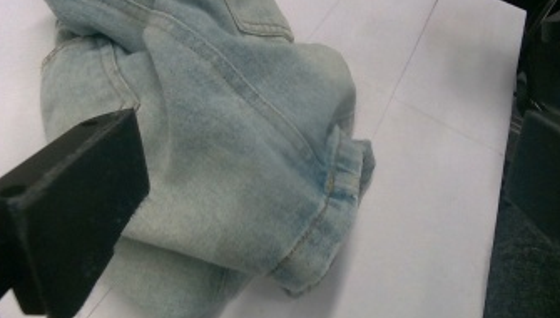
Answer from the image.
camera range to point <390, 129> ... 29.1 centimeters.
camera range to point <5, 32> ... 28.0 centimeters.
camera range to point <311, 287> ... 21.3 centimeters.
